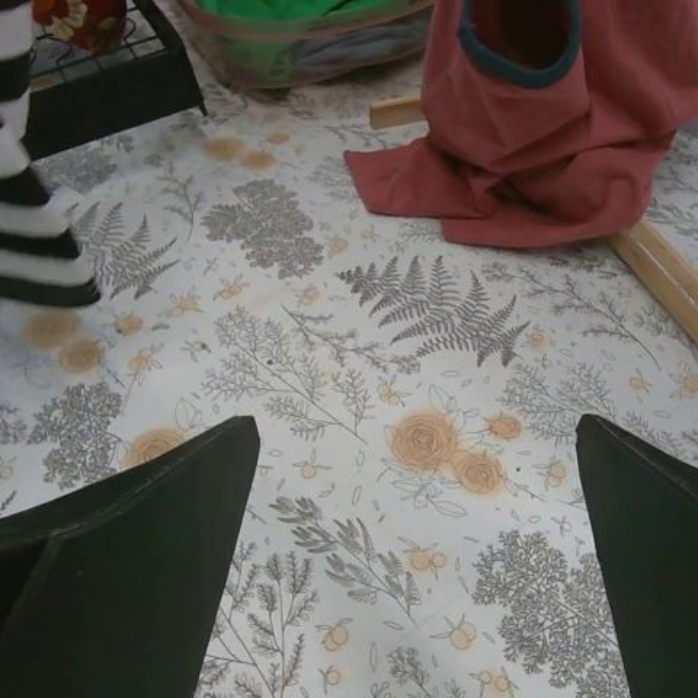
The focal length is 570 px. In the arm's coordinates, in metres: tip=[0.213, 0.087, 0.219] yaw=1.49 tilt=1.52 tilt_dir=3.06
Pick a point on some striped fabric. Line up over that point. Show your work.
Striped fabric: at (18, 253)
Going straight down, the gripper lands at: (402, 616)
Gap right in the picture ≈ -0.213 m
Gap up in the picture ≈ 0.152 m
Picture right, in the arm's axes = (cos(yaw), sin(yaw)) = (cos(1.49), sin(1.49)) = (0.081, 0.997)
Picture up, in the arm's axes = (-sin(yaw), cos(yaw)) = (-0.997, 0.081)
Move = gap right × picture right + gap up × picture up = -0.213 × (0.081, 0.997) + 0.152 × (-0.997, 0.081) = (-0.169, -0.200) m
Goal = tip + move = (0.213, 0.087) + (-0.169, -0.200) = (0.044, -0.113) m
Length of the move = √((-0.169)² + (-0.200)²) = 0.262 m
Lined up to begin with (within 0.02 m)? 0.262 ≥ 0.02, so no
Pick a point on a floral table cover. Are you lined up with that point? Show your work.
Floral table cover: at (418, 374)
Going straight down, the gripper lands at: (402, 616)
Gap right in the picture ≈ 0.008 m
Gap up in the picture ≈ 0.162 m
Picture right, in the arm's axes = (cos(yaw), sin(yaw)) = (cos(1.49), sin(1.49)) = (0.081, 0.997)
Picture up, in the arm's axes = (-sin(yaw), cos(yaw)) = (-0.997, 0.081)
Move = gap right × picture right + gap up × picture up = 0.008 × (0.081, 0.997) + 0.162 × (-0.997, 0.081) = (-0.161, 0.021) m
Goal = tip + move = (0.213, 0.087) + (-0.161, 0.021) = (0.052, 0.108) m
Length of the move = √((-0.161)² + 0.021²) = 0.162 m
Lined up (within 0.02 m)? 0.162 ≥ 0.02, so no
